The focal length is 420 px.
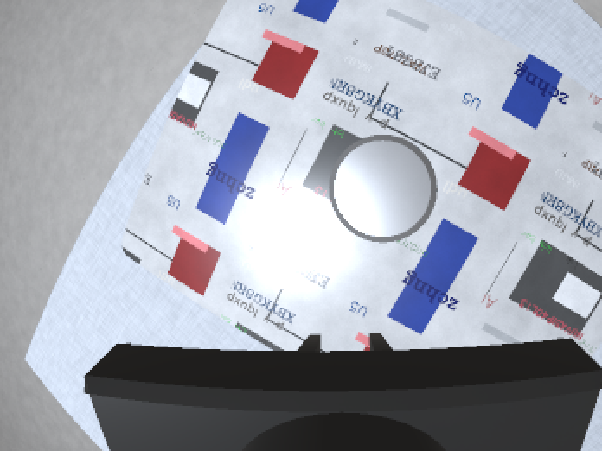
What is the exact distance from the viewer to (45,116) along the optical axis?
4.784 ft

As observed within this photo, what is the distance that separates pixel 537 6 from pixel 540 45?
0.041 metres

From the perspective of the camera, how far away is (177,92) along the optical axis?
0.411m

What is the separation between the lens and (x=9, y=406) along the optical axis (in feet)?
5.792

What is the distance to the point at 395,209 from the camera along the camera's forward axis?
0.798ft

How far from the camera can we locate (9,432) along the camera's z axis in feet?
5.951

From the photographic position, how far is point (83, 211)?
1434 millimetres

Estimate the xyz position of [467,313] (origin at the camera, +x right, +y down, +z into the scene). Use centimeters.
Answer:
(15.1, 8.0, 35.3)

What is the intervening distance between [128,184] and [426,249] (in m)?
0.319

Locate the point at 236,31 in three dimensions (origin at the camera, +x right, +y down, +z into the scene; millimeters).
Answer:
(-68, -193, 386)

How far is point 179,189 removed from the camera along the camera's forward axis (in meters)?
0.418

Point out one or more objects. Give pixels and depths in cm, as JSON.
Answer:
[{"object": "can", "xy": [383, 189], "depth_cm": 24.4}]

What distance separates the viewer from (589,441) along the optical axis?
32.7 cm
